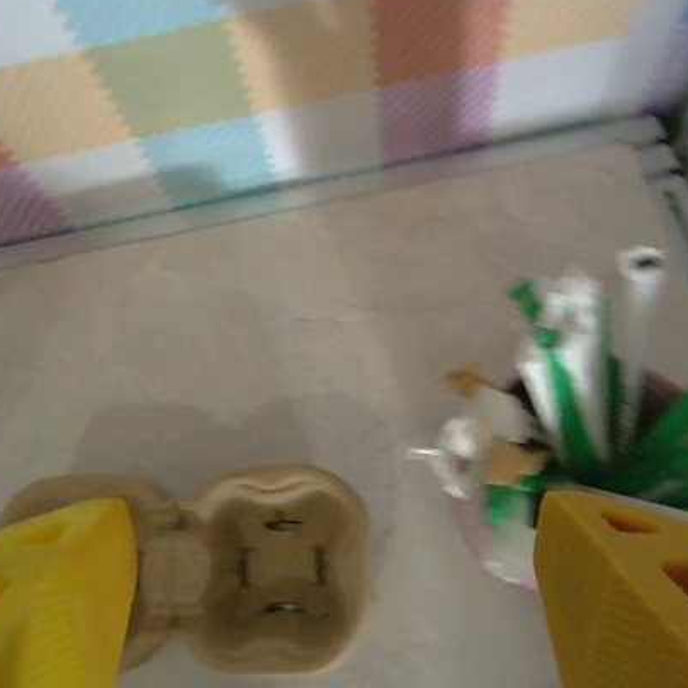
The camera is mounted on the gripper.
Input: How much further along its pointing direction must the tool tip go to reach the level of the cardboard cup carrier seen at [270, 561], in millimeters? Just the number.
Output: 216
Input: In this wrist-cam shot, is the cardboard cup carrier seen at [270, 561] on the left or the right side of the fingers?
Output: left
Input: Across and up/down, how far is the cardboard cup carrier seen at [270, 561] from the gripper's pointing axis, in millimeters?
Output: 33 left and 254 down
